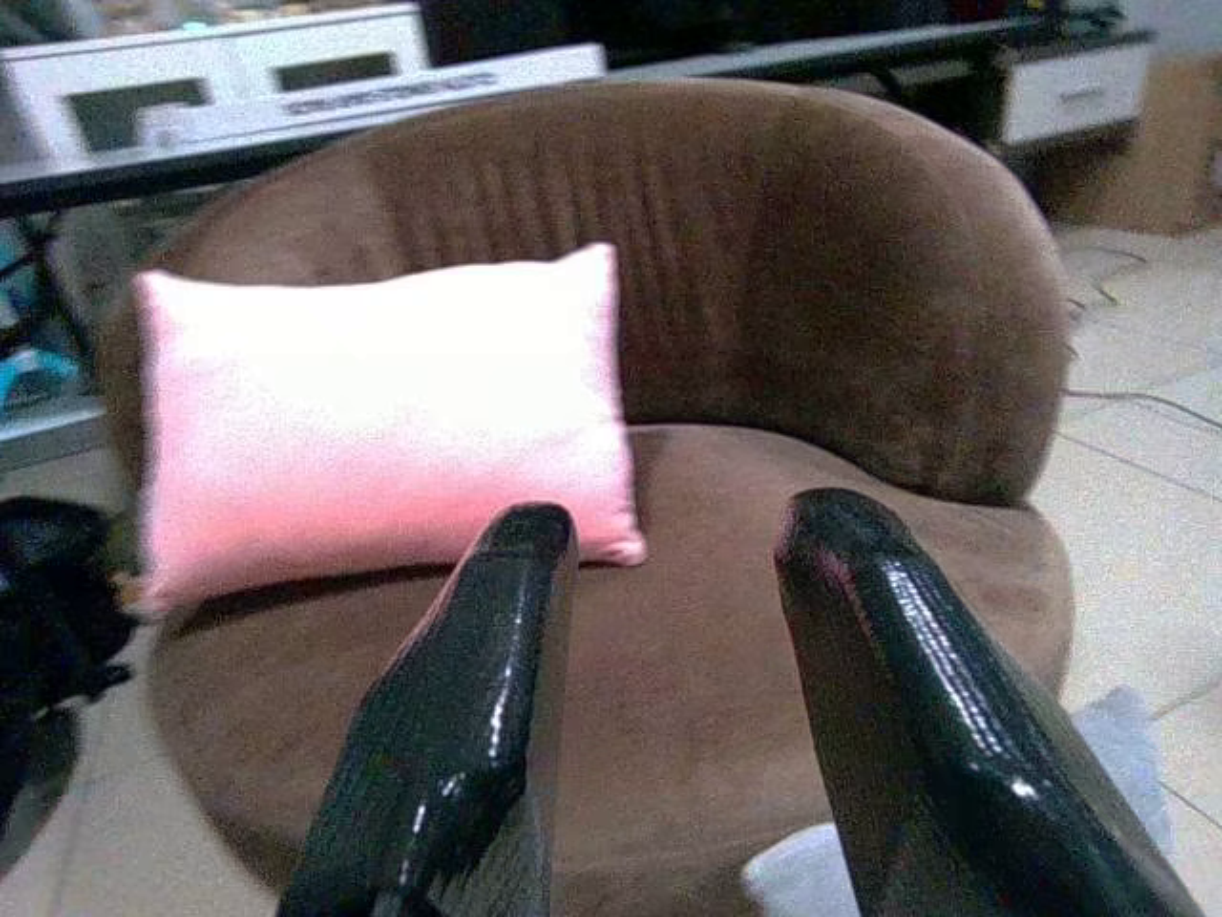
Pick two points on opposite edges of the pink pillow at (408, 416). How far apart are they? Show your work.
Actual size ≈ 36.7 cm
Edges: (151, 441), (619, 396)
Size in pixels = √((619 − 151)² + (441 − 396)²) = 470 px
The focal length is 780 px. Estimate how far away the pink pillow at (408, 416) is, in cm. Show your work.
Depth = focal length × actual size / size in pixels = 780 × 36.7 / 470 = 60.9 cm
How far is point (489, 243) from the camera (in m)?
0.847
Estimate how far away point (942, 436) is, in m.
0.662
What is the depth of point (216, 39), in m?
1.388
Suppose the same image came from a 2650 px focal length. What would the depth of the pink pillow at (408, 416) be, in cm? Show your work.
Depth = focal length × actual size / size in pixels = 2650 × 36.7 / 470 = 206.9 cm
